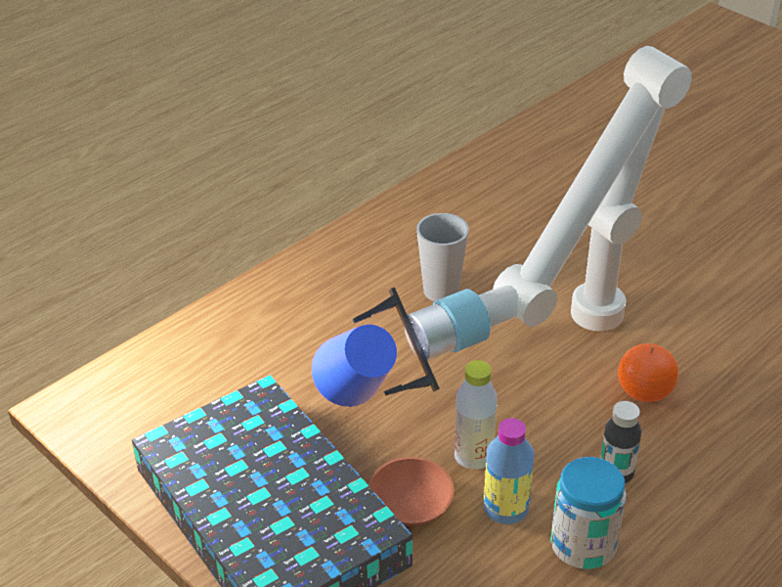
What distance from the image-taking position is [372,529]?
4.613 ft

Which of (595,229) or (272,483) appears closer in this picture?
(272,483)

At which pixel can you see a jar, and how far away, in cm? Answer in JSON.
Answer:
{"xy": [587, 513], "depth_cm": 136.9}

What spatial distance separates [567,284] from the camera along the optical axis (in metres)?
1.807

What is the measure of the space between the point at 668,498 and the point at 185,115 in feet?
7.385

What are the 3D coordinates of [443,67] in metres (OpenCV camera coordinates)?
(0.149, -0.642, 3.626)

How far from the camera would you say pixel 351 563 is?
1.372 metres

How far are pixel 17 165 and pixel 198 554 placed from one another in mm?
2071

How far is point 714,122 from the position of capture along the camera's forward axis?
6.948 feet

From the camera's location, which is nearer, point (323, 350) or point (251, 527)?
point (251, 527)

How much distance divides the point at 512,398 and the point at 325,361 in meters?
0.277

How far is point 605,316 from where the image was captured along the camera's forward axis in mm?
1709

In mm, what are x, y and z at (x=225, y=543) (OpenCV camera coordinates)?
(-181, 273, 1393)

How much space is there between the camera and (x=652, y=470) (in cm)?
154.2

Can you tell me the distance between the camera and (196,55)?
12.110 feet

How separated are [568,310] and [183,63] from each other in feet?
7.164

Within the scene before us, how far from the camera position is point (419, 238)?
5.633ft

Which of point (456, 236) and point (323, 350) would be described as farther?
point (456, 236)
